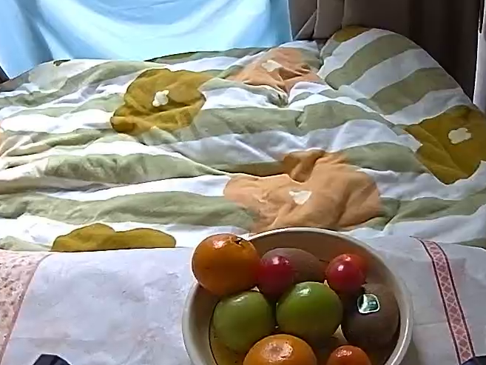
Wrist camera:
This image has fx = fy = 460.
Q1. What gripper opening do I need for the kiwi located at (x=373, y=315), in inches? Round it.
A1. 2

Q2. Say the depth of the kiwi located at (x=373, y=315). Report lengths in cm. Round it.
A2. 36

